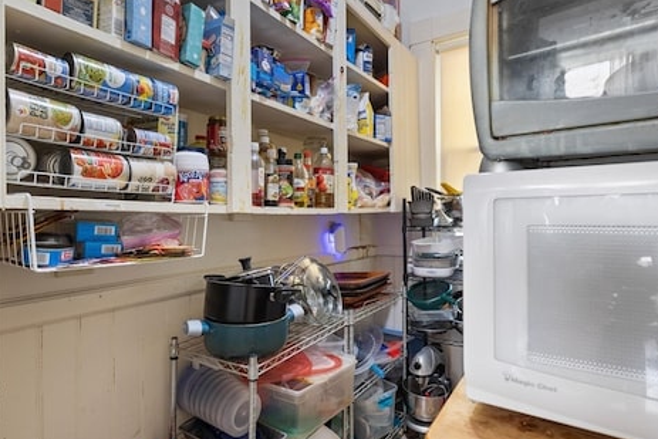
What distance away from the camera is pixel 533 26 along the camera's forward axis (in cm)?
66

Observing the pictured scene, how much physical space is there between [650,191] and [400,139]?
1.60 meters

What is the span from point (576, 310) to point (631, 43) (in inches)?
15.8

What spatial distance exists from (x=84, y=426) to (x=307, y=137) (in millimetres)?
1283

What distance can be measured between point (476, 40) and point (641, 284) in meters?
0.44

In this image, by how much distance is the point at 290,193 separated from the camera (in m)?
1.35

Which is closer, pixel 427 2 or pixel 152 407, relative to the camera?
pixel 152 407

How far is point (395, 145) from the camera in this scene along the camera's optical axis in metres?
2.02

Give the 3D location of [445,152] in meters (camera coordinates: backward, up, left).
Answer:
(-2.34, 0.39, -0.68)

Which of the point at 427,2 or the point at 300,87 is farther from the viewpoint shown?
the point at 427,2

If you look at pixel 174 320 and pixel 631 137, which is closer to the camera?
pixel 631 137

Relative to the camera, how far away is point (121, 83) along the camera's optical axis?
78 cm

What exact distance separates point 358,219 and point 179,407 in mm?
1391

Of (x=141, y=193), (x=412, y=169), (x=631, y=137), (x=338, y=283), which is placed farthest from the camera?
(x=412, y=169)

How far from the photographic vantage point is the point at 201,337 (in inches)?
49.1

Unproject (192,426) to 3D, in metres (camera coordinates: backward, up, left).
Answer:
(-1.19, -0.63, 0.42)

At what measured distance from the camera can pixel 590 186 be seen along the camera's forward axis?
1.80 feet

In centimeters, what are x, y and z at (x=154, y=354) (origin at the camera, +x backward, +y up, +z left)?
(-115, -40, 52)

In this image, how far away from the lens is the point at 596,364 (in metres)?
0.55

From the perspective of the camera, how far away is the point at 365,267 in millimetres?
2358

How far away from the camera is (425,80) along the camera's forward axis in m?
2.33

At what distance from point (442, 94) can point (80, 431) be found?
89.6 inches

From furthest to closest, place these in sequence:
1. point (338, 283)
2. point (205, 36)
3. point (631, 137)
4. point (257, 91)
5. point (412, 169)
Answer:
point (412, 169) > point (338, 283) > point (257, 91) > point (205, 36) > point (631, 137)
